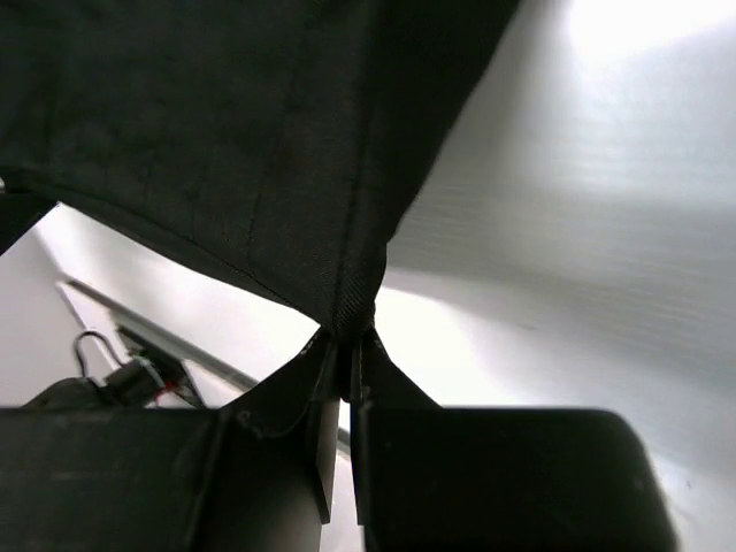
Q1. point (39, 285) further from lens than point (519, 220)
(A) Yes (B) No
A1. (A)

Q2. point (222, 139) further from lens than point (695, 420)
(A) Yes (B) No
A2. (A)

Q3. point (434, 245) further from lens than point (436, 478)
(A) Yes (B) No
A3. (A)

Q4. How far is point (553, 77) from where the picture was taken?
(A) 132 millimetres (B) 190 millimetres
A4. (A)

Q5. Please give distance of point (436, 478) from point (222, 139).
(A) 214 millimetres (B) 426 millimetres (C) 152 millimetres (D) 302 millimetres
A5. (A)

Q6. If I drew a straight line from point (695, 420) to point (39, 285), how long would it be?
(A) 860 millimetres (B) 1435 millimetres
A6. (A)

